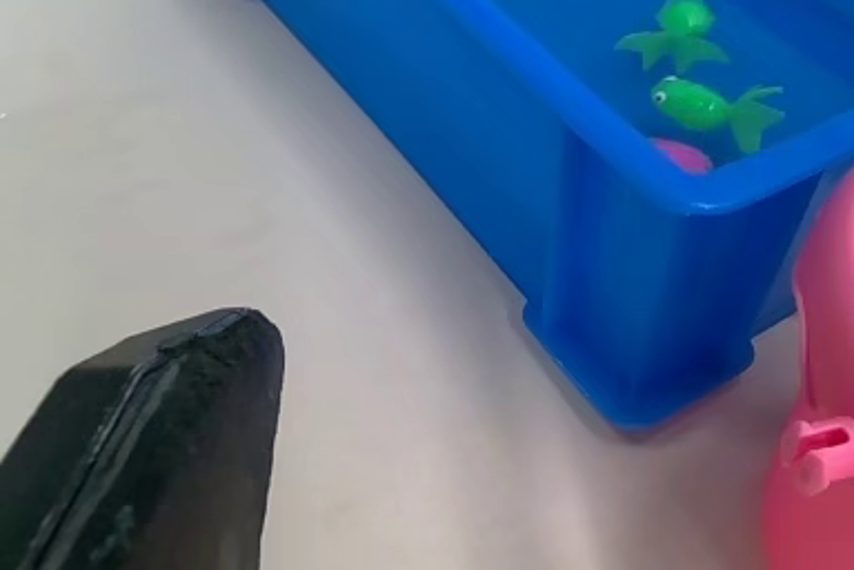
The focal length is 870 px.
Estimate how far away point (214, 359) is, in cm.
7.7
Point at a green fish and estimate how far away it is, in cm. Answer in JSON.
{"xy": [694, 105], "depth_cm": 28.2}
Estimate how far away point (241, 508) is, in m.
0.080
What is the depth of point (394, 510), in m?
0.201
